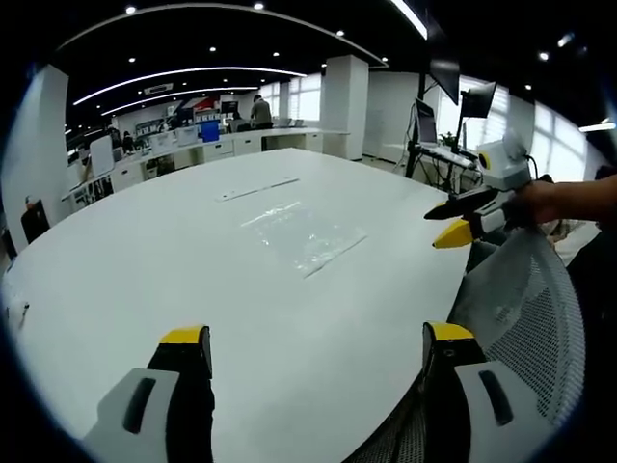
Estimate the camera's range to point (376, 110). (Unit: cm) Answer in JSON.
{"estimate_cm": 432.5}
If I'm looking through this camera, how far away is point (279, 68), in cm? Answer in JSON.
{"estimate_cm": 447.2}
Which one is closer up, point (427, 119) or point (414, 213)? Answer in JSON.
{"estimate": "point (414, 213)"}
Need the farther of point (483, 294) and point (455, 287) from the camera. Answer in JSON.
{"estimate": "point (455, 287)"}
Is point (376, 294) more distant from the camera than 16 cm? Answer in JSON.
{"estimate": true}
